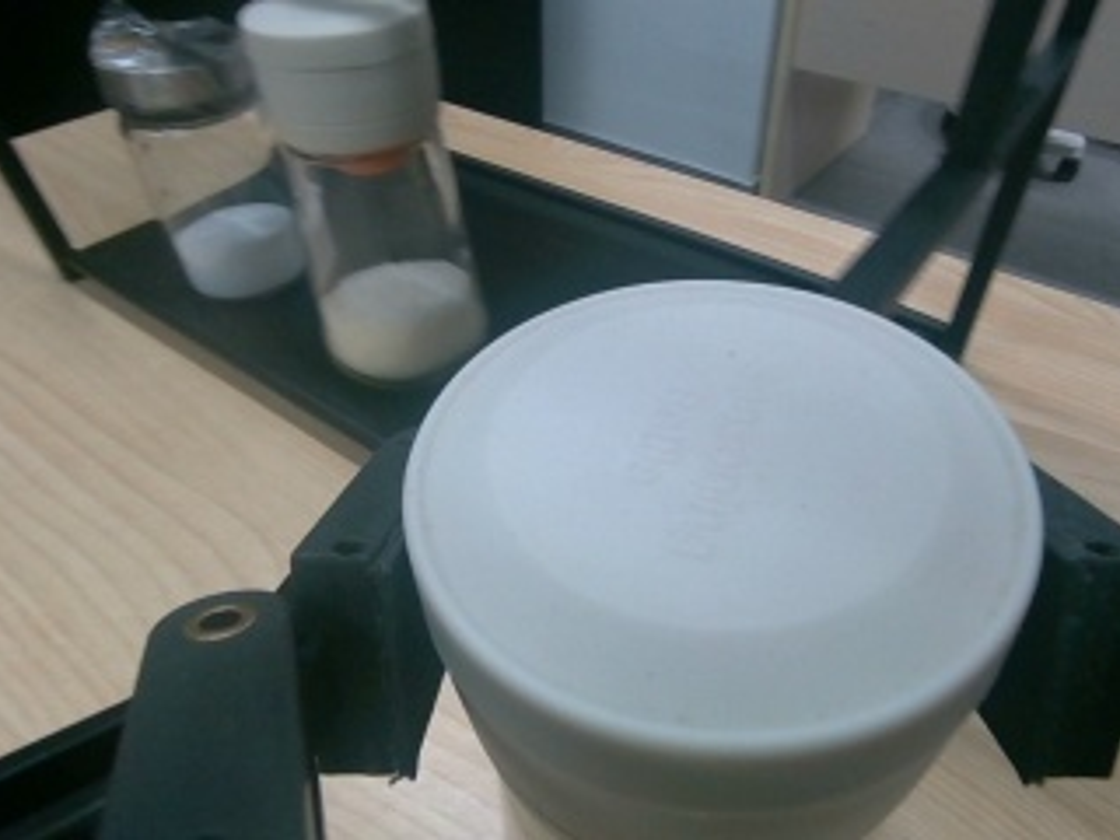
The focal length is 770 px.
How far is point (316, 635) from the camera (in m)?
0.070
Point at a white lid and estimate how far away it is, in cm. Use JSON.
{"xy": [344, 61], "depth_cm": 22.5}
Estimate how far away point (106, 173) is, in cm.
49.0
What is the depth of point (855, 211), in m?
1.843
